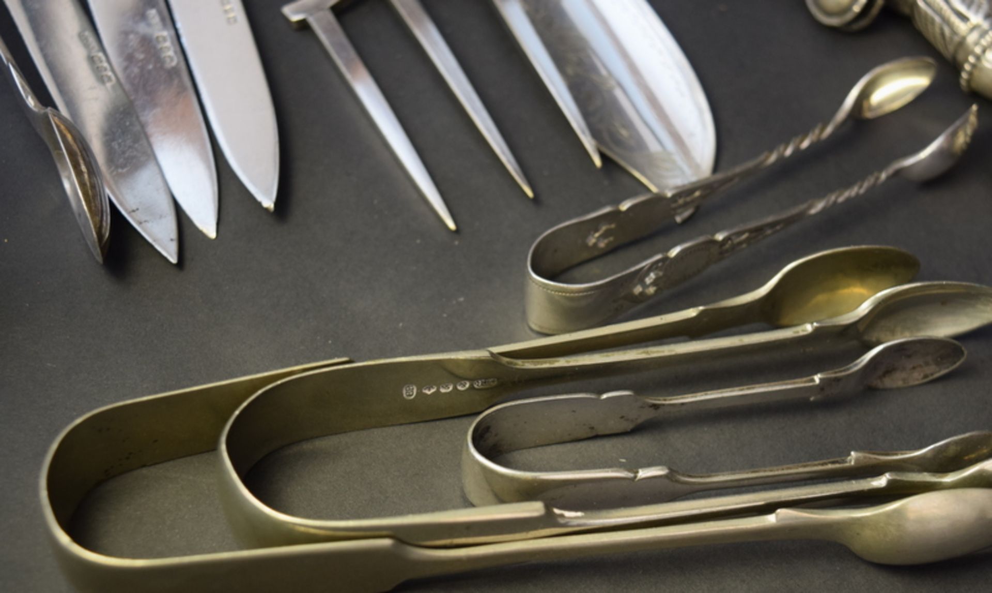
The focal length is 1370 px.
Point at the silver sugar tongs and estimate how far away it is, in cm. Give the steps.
Position in the image: (669, 481)
Edges: (462, 465), (990, 433)
Size in the image = √((990 − 462)² + (465 − 433)²) = 529 px
Actual size ≈ 9.6 cm
Distance = focal length × actual size ÷ size in the image = 1370 × 9.6 ÷ 529 = 24.9 cm
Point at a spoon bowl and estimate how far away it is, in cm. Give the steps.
Position in the image: (833, 284)
Edges: (760, 308), (918, 260)
Size in the image = √((918 − 760)² + (308 − 260)²) = 165 px
Actual size ≈ 3.3 cm
Distance = focal length × actual size ÷ size in the image = 1370 × 3.3 ÷ 165 = 27.4 cm
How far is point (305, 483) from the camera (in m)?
0.25
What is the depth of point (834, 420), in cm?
26.3
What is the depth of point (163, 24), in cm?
30.2
